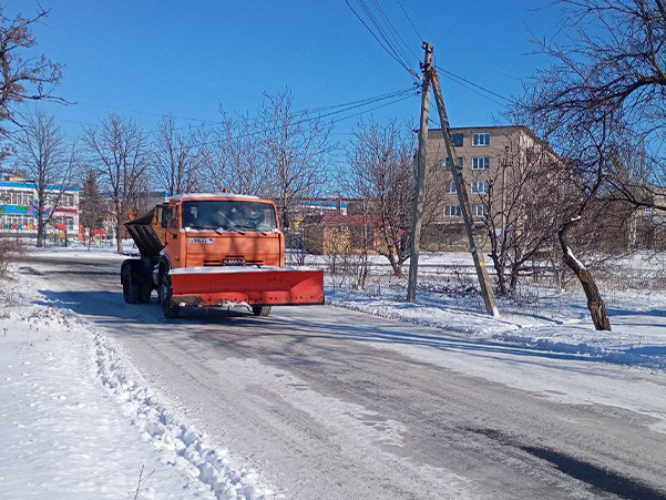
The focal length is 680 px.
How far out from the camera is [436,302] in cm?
2028

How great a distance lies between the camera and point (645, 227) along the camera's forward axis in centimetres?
1631

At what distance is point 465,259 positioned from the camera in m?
48.3

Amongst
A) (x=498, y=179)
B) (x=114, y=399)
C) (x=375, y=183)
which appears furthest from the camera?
(x=375, y=183)

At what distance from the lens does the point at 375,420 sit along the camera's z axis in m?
6.91

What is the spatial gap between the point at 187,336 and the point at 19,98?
1899cm

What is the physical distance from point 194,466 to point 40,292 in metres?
17.9

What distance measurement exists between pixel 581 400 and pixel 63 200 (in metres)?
66.7

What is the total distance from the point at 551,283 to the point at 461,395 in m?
19.7

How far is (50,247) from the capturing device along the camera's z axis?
2471 inches

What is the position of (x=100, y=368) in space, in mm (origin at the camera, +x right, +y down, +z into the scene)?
(-3099, 1576, 9266)

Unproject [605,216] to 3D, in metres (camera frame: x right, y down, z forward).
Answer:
(6.63, -0.81, 16.43)

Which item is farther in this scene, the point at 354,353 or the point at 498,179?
the point at 498,179

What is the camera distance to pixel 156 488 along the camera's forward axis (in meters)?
4.82

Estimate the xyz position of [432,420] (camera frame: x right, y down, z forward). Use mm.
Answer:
(1003, 1710, 6907)

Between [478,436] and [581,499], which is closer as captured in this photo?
[581,499]

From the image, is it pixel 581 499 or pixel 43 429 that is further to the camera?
pixel 43 429

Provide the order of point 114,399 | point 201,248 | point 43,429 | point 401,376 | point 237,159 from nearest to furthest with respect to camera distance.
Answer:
1. point 43,429
2. point 114,399
3. point 401,376
4. point 201,248
5. point 237,159

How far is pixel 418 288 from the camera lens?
24.1 metres

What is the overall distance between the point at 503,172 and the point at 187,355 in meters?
14.0

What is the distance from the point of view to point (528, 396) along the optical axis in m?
8.07

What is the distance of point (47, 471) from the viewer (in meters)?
4.89

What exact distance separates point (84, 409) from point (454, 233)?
26.9m
